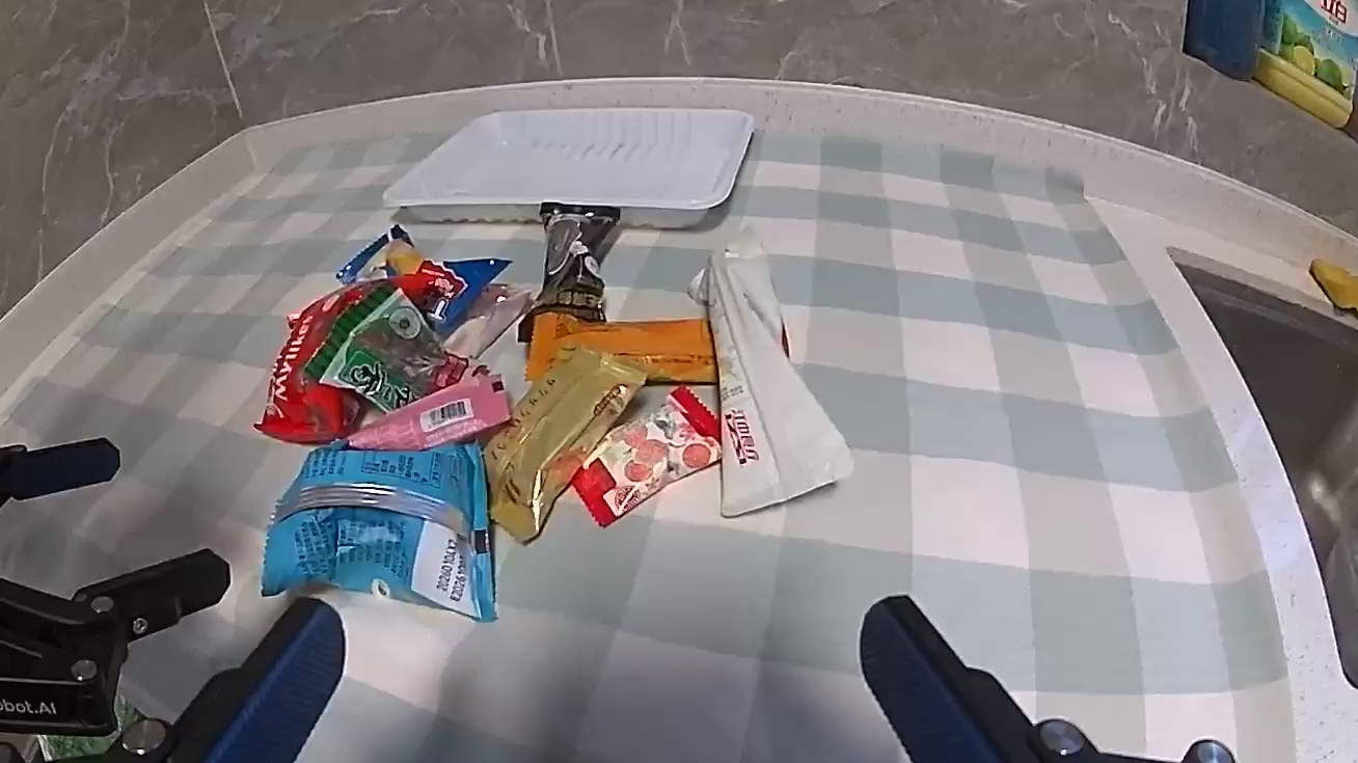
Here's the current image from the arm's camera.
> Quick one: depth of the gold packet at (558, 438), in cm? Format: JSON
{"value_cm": 26.3}
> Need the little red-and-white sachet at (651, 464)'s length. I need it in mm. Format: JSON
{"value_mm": 71}
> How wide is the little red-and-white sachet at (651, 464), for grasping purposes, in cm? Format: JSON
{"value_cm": 3.3}
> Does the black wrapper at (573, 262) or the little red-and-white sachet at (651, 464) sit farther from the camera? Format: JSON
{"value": "black wrapper"}
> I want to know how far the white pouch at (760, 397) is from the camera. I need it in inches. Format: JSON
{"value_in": 10.5}
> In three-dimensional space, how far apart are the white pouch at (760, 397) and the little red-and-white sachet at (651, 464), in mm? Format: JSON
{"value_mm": 55}
